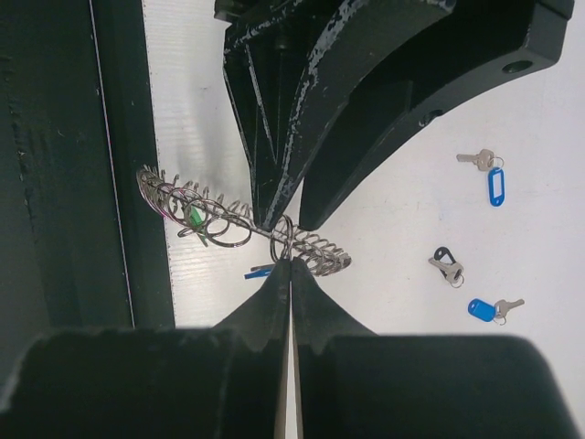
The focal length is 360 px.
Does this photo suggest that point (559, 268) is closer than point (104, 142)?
No

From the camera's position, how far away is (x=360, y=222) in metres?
0.38

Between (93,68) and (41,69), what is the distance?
35 millimetres

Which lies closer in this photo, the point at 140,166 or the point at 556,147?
the point at 140,166

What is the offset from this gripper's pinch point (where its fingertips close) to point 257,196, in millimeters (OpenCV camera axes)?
(-15, -30, 14)

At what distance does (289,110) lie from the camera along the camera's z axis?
0.14m

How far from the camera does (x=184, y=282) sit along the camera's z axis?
0.33 metres

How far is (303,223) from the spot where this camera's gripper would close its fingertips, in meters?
0.04

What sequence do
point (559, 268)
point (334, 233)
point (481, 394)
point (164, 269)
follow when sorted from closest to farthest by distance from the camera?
point (481, 394) < point (164, 269) < point (334, 233) < point (559, 268)

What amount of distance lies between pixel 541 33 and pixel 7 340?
38.6 centimetres

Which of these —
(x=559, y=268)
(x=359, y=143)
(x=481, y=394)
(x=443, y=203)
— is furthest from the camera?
(x=559, y=268)

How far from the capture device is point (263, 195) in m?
0.16

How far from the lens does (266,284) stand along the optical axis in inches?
4.29

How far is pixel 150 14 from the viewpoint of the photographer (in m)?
0.28

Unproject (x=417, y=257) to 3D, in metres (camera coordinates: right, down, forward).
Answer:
(0.143, 0.038, 0.411)

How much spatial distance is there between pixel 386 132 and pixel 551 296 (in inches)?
20.14

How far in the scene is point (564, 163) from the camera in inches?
18.09

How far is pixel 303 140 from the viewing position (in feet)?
0.42

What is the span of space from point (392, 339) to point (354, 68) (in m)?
0.09

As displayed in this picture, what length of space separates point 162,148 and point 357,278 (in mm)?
237

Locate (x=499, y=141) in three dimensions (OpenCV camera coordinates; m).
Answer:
(0.243, -0.098, 0.418)

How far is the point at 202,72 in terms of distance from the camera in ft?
0.99

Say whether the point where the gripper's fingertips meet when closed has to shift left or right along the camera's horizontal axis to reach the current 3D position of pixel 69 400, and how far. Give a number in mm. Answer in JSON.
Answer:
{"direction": "left", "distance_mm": 17}

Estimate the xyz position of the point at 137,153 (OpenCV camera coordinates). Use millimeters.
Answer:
(-131, -60, 297)

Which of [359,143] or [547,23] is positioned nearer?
[547,23]

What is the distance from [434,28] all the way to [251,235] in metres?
0.25

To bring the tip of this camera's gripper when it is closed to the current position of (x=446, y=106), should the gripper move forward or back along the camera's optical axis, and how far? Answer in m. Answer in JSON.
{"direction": "back", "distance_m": 0.020}
